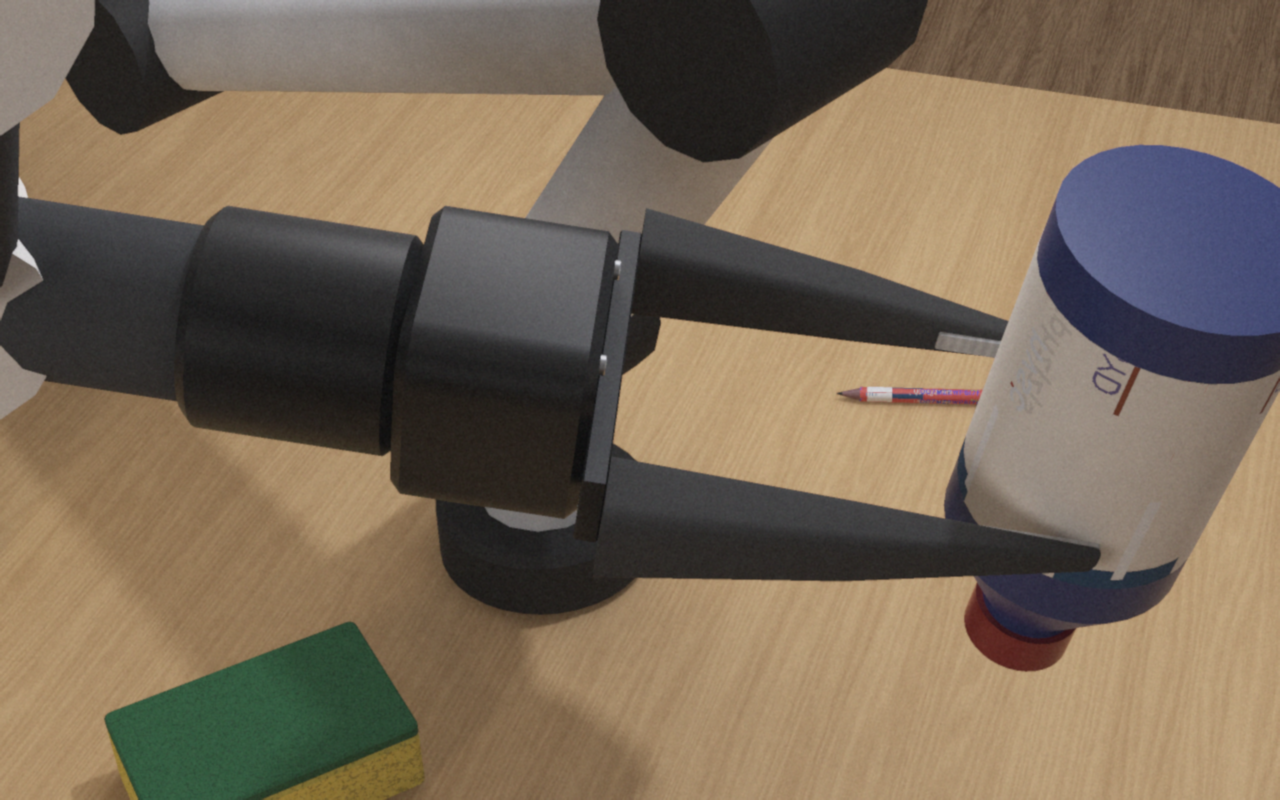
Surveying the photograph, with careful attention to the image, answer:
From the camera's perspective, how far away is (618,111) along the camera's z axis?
639mm

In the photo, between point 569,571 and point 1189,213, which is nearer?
point 1189,213

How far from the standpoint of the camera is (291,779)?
702mm

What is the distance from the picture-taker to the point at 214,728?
0.722 meters

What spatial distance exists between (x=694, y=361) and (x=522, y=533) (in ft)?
0.635

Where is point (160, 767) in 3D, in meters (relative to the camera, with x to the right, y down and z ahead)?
(-0.183, 0.140, 0.706)

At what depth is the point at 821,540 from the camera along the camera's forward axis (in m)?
0.429

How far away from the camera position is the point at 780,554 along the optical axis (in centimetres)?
43.0

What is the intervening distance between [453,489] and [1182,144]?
79.9 centimetres

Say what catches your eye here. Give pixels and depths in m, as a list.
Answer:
- bottle [1122, 389]: 0.412 m

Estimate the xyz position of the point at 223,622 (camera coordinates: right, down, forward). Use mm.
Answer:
(-184, 99, 818)

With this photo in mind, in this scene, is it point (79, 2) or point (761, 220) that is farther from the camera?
point (761, 220)

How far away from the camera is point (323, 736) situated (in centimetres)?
71.7

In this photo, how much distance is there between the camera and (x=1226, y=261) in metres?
0.411

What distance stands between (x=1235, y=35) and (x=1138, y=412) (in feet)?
8.756

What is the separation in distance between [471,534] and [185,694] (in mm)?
142

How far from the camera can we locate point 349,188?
1113mm

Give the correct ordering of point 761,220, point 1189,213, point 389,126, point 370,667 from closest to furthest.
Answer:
point 1189,213 < point 370,667 < point 761,220 < point 389,126
